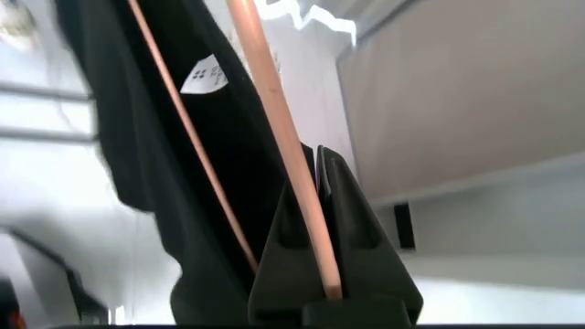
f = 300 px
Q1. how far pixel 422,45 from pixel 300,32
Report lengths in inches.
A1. That's roughly 25 in.

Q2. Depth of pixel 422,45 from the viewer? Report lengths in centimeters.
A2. Depth: 124 cm.

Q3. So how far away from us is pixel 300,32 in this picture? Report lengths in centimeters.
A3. Depth: 157 cm.

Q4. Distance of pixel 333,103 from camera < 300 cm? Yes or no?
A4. yes

